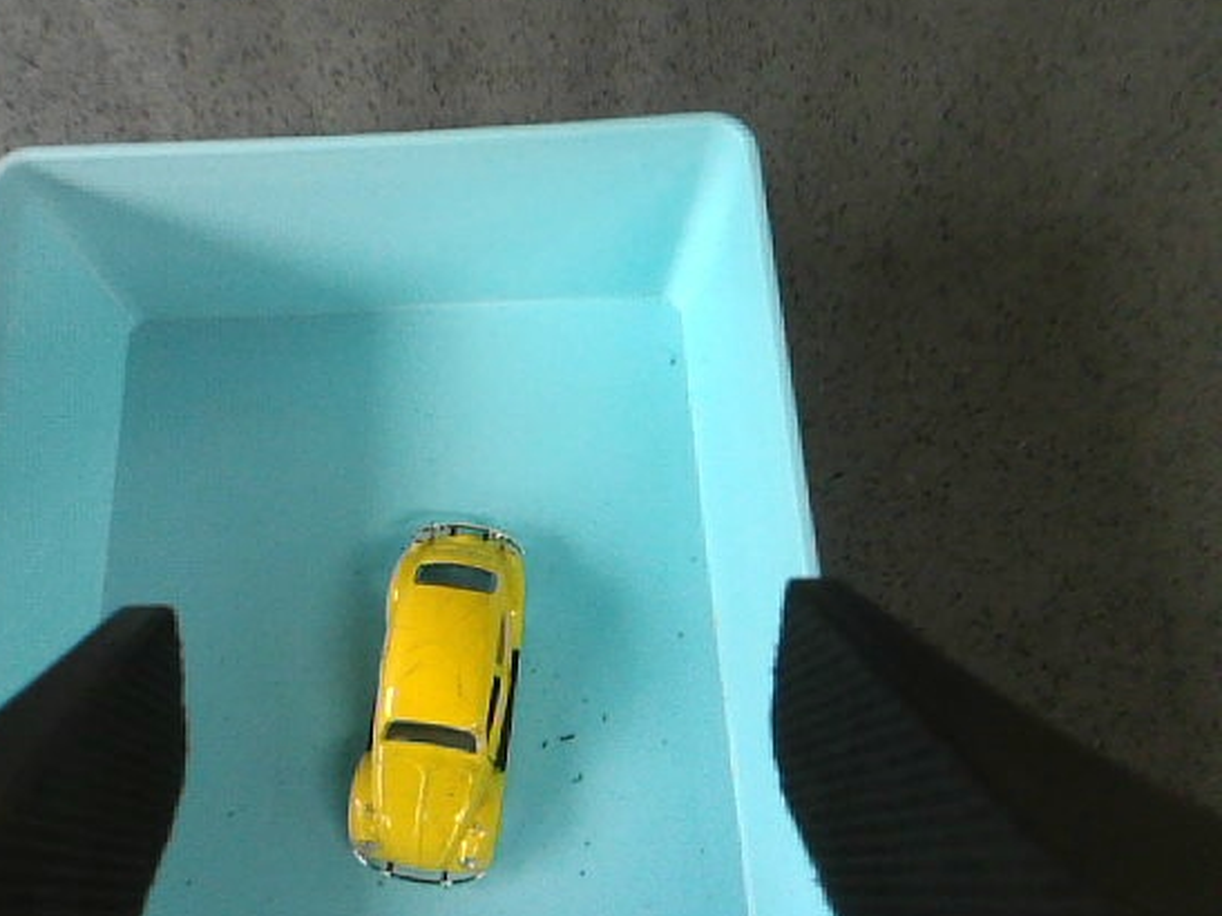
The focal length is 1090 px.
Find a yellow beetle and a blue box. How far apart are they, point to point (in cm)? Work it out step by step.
Yellow beetle: pixel (445, 704), depth ~ 34.0 cm
Blue box: pixel (765, 342), depth ~ 32.4 cm
Difference in the image plane ~ 14.7 cm
Depth difference = 34.0 - 32.4 = 1.6 cm
Total distance = sqrt(difference in the image plane**2 + depth difference**2) = sqrt(14.7**2 + 1.6**2) = 14.8 cm
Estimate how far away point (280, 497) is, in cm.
41.2
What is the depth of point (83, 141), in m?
0.47
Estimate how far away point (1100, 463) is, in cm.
41.6
